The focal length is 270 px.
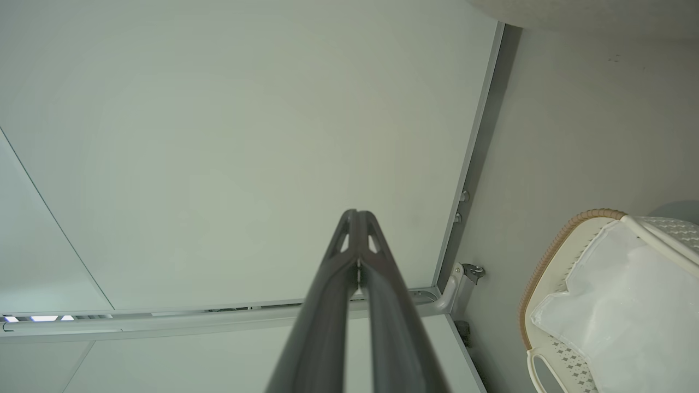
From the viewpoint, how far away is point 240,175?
0.729m

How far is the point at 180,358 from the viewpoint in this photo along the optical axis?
0.762 m

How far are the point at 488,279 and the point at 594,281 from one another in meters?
0.413

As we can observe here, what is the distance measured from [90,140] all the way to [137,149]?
0.366 ft

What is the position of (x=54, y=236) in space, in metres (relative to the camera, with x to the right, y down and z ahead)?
(-0.835, 0.115, 0.718)

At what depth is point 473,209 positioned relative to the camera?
868mm

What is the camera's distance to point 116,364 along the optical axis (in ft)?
2.396

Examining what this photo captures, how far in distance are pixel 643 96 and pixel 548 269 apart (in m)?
0.301

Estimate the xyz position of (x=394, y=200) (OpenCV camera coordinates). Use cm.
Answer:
(13.8, 1.5, 81.4)

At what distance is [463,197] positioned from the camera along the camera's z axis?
0.869 metres

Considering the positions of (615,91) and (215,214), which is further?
(215,214)

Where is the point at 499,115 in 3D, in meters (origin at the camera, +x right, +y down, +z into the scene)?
(0.409, -0.218, 0.721)

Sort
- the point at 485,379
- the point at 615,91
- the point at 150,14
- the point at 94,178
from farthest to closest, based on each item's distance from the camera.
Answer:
the point at 485,379, the point at 94,178, the point at 150,14, the point at 615,91

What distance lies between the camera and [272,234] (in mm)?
838

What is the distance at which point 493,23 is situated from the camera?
58.6cm

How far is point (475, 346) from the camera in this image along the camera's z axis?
0.876 metres

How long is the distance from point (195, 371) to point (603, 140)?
1091 millimetres

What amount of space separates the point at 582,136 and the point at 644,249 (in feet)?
0.775

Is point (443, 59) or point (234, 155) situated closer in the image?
point (443, 59)

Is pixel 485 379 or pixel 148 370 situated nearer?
pixel 148 370

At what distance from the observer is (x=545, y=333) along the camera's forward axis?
446mm

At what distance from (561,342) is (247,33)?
841 mm

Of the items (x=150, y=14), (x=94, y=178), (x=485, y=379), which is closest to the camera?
(x=150, y=14)
